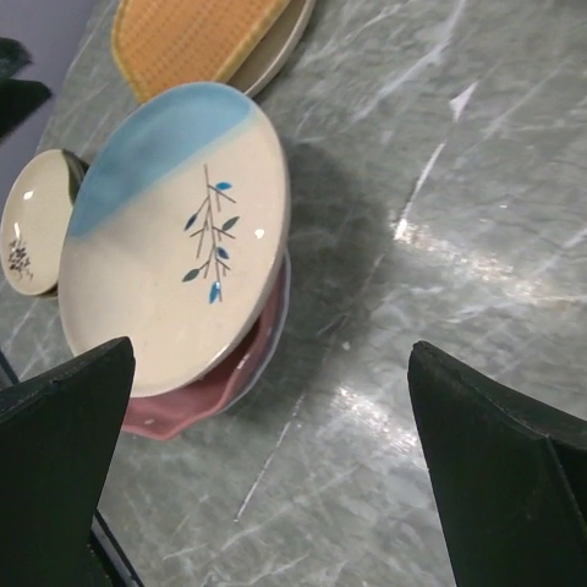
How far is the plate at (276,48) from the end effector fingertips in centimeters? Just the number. 28.9
